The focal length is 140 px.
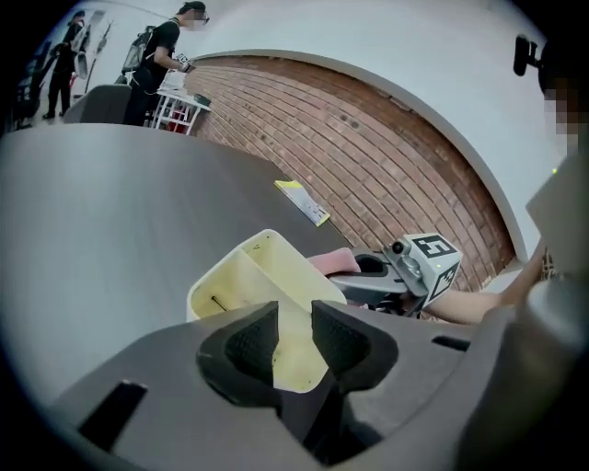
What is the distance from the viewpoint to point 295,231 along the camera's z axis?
41.6 cm

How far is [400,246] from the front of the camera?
17.5 cm

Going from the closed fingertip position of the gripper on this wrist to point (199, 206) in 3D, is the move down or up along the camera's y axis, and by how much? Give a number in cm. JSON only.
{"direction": "up", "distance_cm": 10.6}

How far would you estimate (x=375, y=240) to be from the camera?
24.32 inches

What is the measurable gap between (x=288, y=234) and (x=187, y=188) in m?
0.271

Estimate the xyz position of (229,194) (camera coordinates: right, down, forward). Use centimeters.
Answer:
(-17.0, -9.9, 33.0)

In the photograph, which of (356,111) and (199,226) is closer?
(199,226)

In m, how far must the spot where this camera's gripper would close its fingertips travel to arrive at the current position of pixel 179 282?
0.160

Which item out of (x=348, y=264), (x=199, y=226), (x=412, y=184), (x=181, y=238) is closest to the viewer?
(x=348, y=264)

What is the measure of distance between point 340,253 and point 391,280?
0.079 meters

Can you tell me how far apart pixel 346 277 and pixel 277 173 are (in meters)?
0.694

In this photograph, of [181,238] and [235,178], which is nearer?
[181,238]

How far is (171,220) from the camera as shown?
0.184 m

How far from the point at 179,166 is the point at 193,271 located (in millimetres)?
284

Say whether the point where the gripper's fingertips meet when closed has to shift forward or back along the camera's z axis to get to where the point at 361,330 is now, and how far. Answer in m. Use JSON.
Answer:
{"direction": "back", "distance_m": 0.055}

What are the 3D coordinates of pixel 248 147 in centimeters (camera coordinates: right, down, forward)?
(-35.9, -64.0, 91.6)

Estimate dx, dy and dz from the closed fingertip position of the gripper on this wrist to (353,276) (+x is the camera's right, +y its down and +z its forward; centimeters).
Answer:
(6.1, -0.1, 4.5)

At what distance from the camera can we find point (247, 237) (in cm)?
27.4

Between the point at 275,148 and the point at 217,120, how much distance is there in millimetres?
942

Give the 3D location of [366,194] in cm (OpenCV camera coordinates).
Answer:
(33.3, -18.2, 60.4)

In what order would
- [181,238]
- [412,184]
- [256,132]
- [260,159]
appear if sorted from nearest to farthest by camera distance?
[181,238], [412,184], [260,159], [256,132]

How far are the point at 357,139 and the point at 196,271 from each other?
785 mm

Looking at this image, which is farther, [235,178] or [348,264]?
[235,178]

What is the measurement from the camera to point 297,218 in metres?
0.485

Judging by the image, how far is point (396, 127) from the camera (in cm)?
46.8

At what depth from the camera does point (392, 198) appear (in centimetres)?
54.8

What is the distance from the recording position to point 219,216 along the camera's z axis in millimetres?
262
